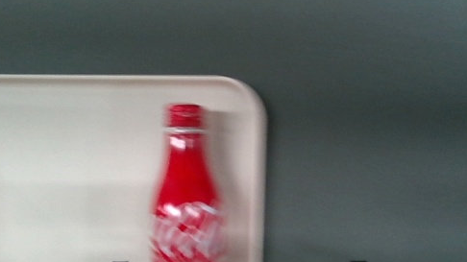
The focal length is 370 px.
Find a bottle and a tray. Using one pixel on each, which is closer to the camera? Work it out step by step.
Bottle: at (187, 227), depth ~ 25.4 cm
Tray: at (44, 199), depth ~ 31.3 cm
Depths: 25.4 < 31.3
Closer to the camera: bottle
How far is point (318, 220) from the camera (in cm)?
29.5
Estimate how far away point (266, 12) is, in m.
0.299
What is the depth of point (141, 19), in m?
0.308
